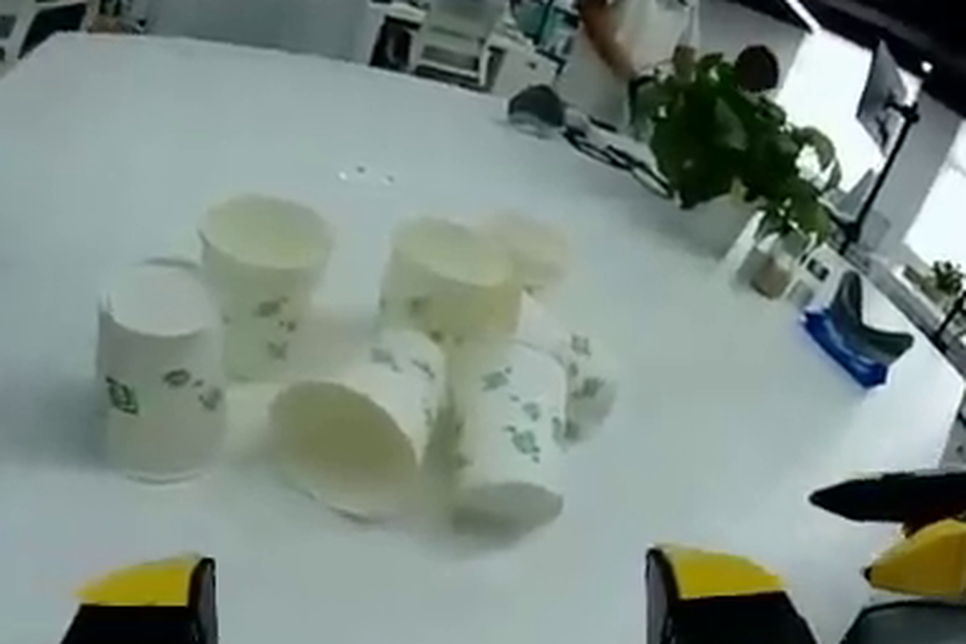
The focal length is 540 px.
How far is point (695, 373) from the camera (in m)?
0.463
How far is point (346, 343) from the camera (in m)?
0.343
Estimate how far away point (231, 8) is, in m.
0.886
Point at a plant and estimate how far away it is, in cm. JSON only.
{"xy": [718, 135], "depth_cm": 67.8}
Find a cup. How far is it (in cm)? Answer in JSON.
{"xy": [270, 247], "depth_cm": 25.5}
